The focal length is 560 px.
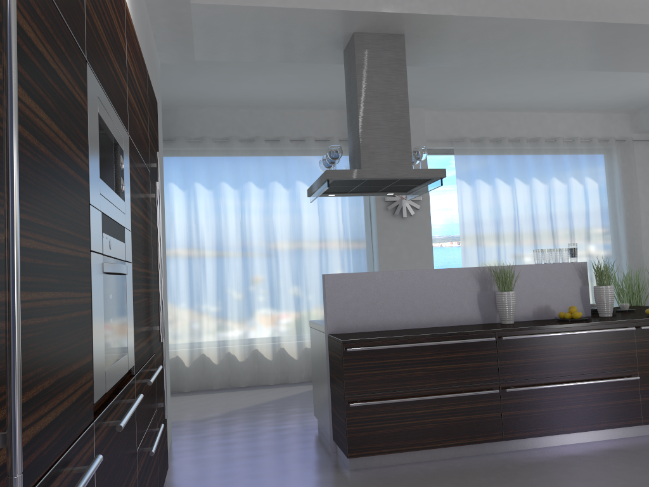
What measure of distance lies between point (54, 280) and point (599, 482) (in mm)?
3275

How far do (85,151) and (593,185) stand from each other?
794 centimetres

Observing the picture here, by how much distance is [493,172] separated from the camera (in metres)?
7.77

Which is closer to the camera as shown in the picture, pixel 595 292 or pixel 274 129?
pixel 595 292

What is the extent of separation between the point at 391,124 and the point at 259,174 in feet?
9.74

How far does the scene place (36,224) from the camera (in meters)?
1.08

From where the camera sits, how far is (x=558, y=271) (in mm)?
4560

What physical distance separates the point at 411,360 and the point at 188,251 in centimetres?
386

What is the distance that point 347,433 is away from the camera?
366 centimetres

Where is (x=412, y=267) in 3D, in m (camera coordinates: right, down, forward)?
(1.16, 0.32, 7.34)

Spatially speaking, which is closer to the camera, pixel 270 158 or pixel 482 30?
pixel 482 30

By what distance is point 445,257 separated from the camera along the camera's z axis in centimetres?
774

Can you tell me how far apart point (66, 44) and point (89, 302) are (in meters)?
0.65

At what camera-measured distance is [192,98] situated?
22.0ft

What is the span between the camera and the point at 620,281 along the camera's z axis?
7.42 metres

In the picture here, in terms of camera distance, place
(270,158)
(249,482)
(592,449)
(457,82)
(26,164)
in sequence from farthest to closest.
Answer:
(270,158) > (457,82) > (592,449) > (249,482) > (26,164)

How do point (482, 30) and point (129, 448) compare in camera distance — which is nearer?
point (129, 448)

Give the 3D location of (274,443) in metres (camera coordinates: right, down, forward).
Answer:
(-0.39, 1.57, 4.40)

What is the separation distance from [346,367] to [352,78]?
2.32m

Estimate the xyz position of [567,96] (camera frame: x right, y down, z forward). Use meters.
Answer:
(3.18, -1.92, 7.36)

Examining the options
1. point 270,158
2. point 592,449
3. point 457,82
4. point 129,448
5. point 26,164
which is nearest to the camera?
point 26,164

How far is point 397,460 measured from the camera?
3.77 metres

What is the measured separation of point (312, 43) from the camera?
4.62 metres
